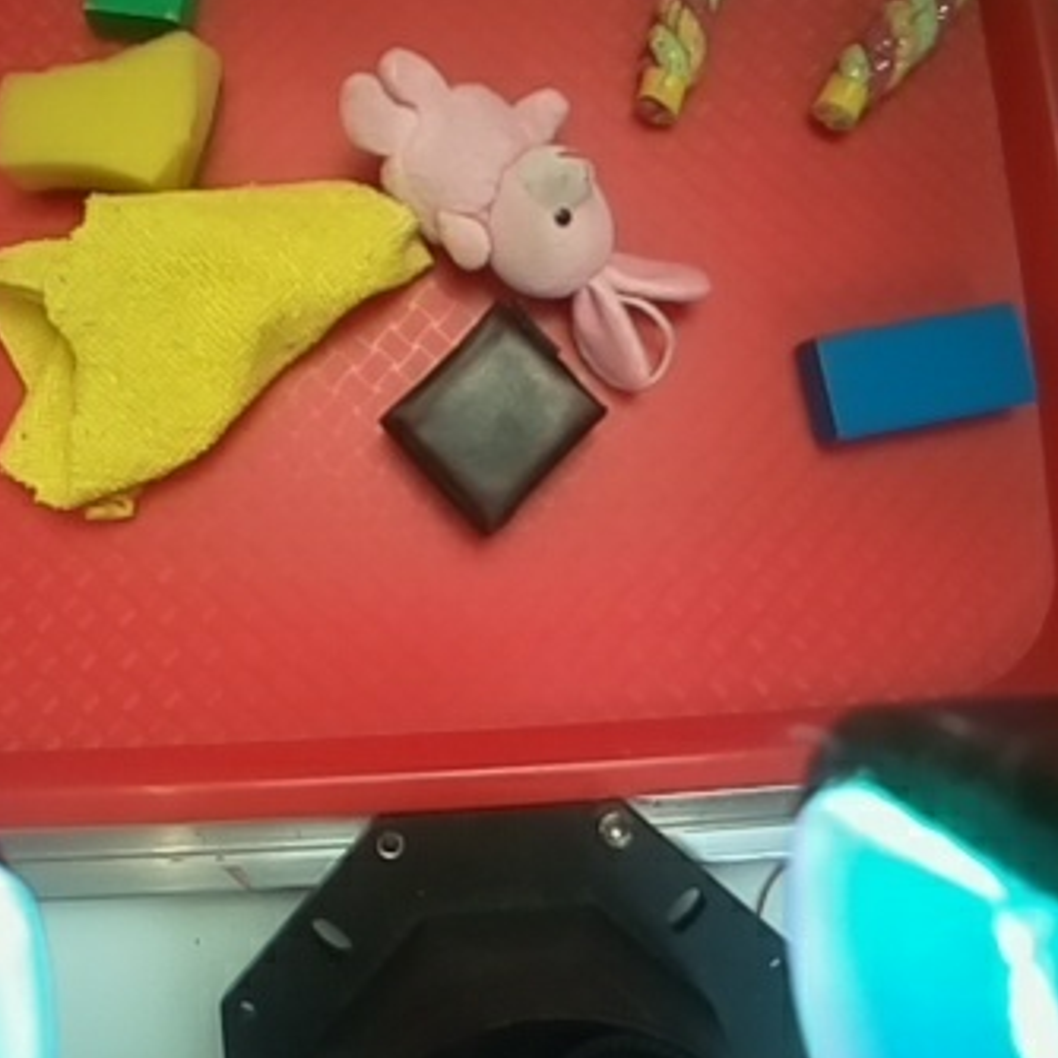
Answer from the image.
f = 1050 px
In reality, the blue block near column 917, row 375 is 3cm wide.
The pink toy bunny sits 26cm from the camera.
The camera sees the yellow cloth at a depth of 26cm.
The distance from the camera to the yellow sponge is 27cm.
From the blue block near column 917, row 375 to the black block near column 492, row 422 it is 12cm.
